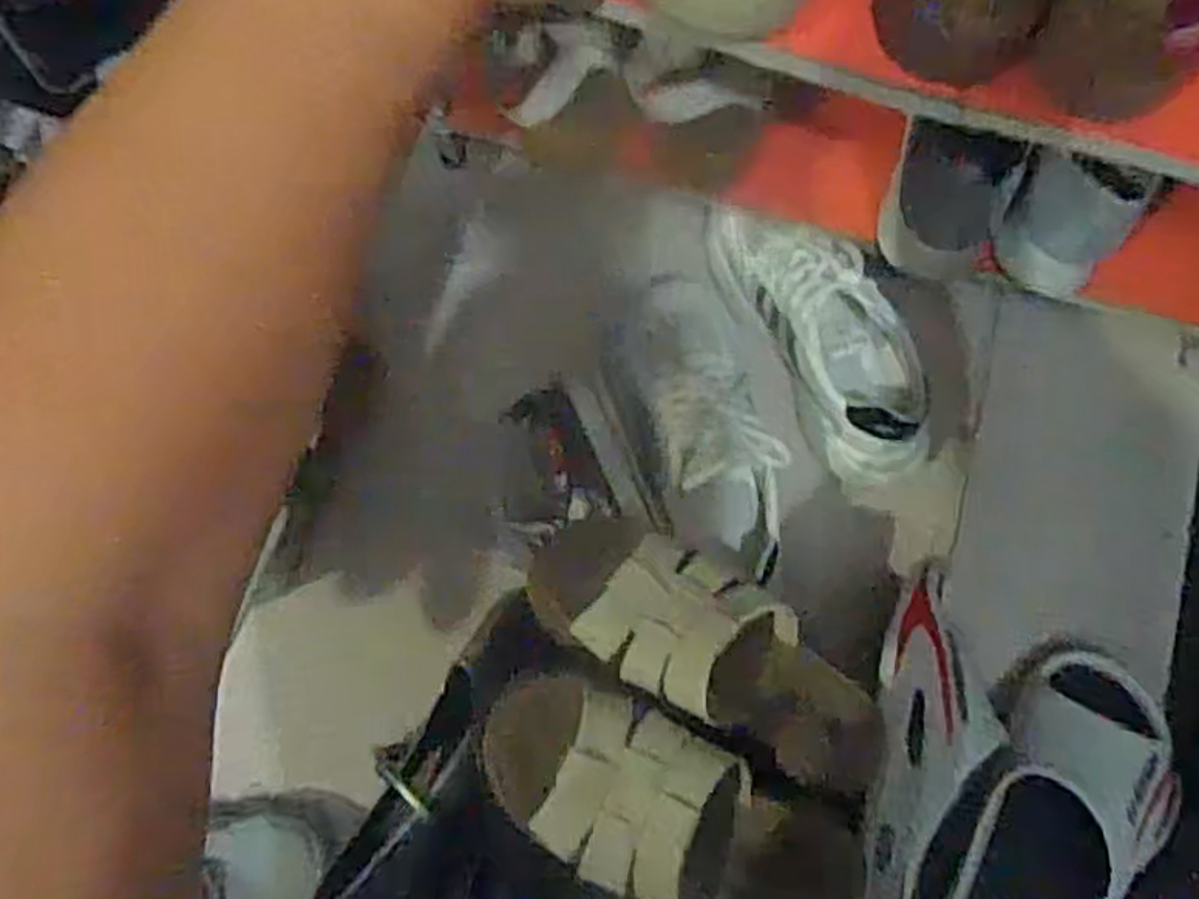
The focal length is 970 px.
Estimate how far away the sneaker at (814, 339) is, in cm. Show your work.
Opposite edges: (729, 207), (888, 482)
Physical span parallel to the image plane ≈ 23.7 cm
Apparent span = sqrt((888 - 729)^2 + (482 - 207)^2) = 318 px
Depth = focal length * physical span / apparent span = 970 * 23.7 / 318 = 72.3 cm
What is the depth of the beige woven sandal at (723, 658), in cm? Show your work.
Opposite edges: (535, 553), (875, 748)
Physical span parallel to the image plane ≈ 24.4 cm
Apparent span = sqrt((875 - 535)^2 + (748 - 553)^2) = 392 px
Depth = focal length * physical span / apparent span = 970 * 24.4 / 392 = 60.4 cm
